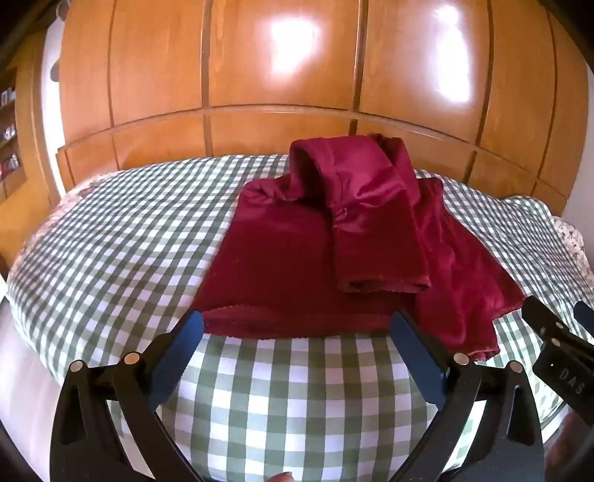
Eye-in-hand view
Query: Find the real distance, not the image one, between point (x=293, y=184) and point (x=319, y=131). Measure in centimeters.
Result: 29.5 cm
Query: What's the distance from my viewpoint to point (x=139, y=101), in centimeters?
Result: 49.4 cm
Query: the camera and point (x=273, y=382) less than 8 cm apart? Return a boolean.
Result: false
